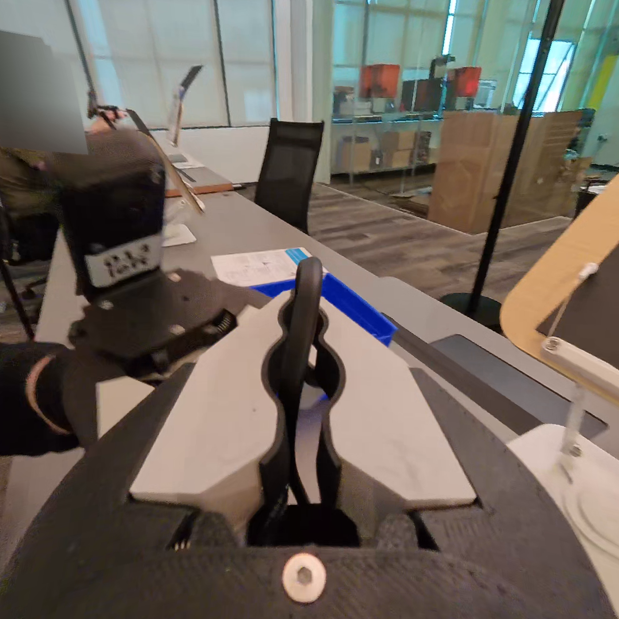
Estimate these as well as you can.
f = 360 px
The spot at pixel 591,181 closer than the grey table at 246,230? no
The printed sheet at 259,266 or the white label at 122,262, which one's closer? the white label
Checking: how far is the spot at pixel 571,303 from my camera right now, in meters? 0.34 meters
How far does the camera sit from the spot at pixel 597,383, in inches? 11 inches
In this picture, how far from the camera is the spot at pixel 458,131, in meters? 3.22 meters
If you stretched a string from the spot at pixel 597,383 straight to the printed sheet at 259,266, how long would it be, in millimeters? 803 millimeters
